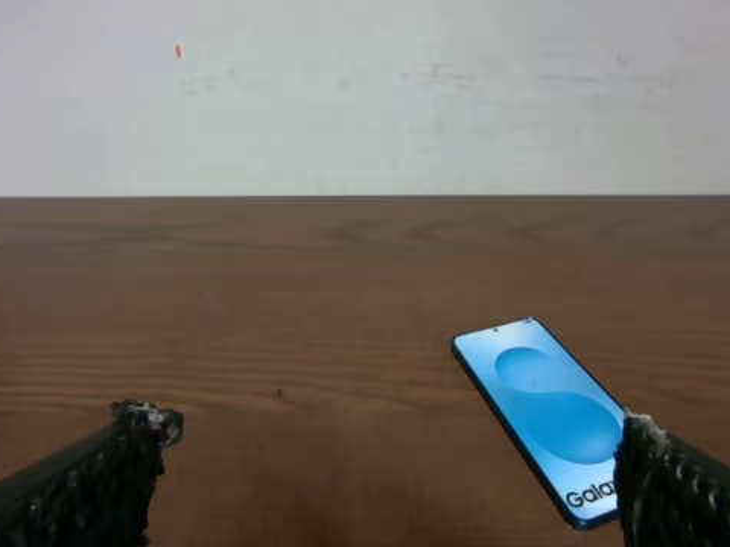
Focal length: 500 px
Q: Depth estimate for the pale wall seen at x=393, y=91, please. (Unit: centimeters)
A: 56 centimeters
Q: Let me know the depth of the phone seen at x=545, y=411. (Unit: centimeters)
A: 30 centimeters
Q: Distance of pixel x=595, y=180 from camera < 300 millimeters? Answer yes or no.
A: no
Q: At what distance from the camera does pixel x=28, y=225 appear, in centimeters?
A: 57 centimeters
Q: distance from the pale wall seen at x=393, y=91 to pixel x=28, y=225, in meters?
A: 0.43 meters
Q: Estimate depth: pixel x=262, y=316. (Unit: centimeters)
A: 41 centimeters
